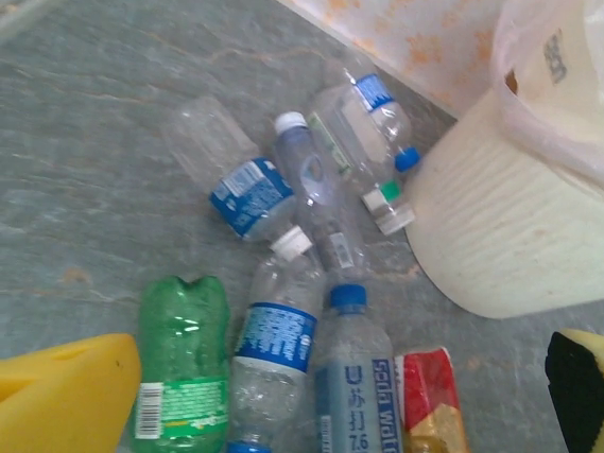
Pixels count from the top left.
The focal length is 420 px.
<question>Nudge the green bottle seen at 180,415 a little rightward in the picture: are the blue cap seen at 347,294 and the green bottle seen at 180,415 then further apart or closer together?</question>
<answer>Closer together.</answer>
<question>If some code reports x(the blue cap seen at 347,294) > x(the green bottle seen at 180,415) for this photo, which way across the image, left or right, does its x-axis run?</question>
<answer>Right.</answer>
